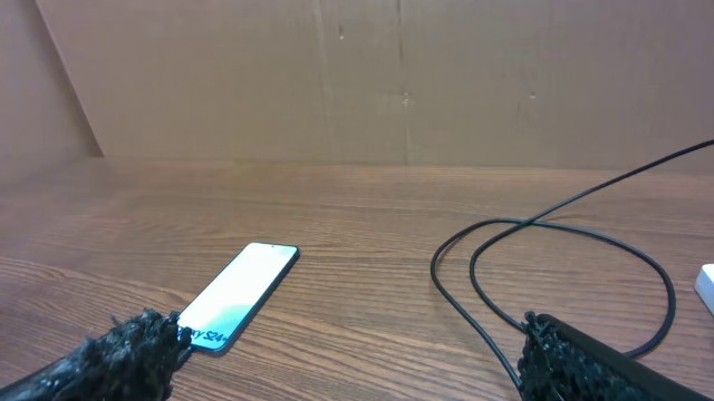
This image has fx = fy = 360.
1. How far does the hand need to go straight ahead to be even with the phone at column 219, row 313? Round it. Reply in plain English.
In the pointing direction, the distance still to close between the jaws and the phone at column 219, row 313 is 21 centimeters.
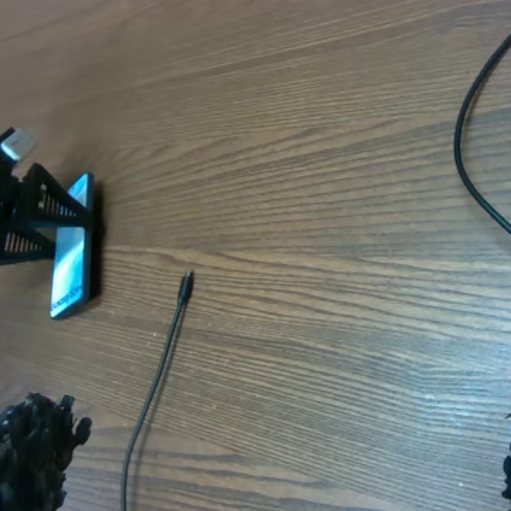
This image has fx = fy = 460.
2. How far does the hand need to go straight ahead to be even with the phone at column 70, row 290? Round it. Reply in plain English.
In the pointing direction, the distance still to close between the jaws and the phone at column 70, row 290 is 34 centimeters.
